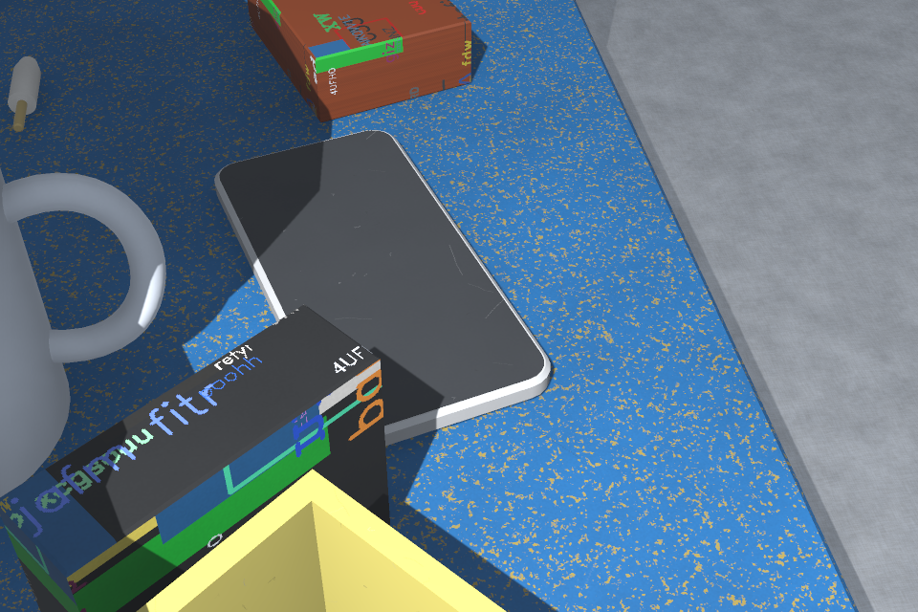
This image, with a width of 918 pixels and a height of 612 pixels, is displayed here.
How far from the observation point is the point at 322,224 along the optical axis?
0.417 m

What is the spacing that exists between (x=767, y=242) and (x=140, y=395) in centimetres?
147.7

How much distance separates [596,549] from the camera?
0.326m

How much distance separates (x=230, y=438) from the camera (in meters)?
0.265

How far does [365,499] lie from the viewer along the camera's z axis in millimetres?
312

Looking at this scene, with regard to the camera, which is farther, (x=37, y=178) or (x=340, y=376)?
(x=37, y=178)

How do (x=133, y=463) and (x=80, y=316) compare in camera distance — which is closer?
(x=133, y=463)

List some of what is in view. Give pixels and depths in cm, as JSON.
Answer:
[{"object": "plug", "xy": [24, 90], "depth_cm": 47.6}]

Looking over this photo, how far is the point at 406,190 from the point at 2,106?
0.591 ft

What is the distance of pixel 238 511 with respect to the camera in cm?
27.2

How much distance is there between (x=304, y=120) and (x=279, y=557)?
0.263 m

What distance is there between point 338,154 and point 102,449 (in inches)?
8.19

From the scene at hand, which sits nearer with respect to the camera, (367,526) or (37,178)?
(367,526)

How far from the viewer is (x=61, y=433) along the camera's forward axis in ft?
1.169

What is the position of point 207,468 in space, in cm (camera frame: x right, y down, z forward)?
(-5.5, 3.5, 25.9)

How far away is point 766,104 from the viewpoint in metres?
2.001

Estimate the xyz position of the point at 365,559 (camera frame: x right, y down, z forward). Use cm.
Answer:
(-1.9, 5.3, 24.7)

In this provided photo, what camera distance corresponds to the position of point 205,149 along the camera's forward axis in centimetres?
46.4
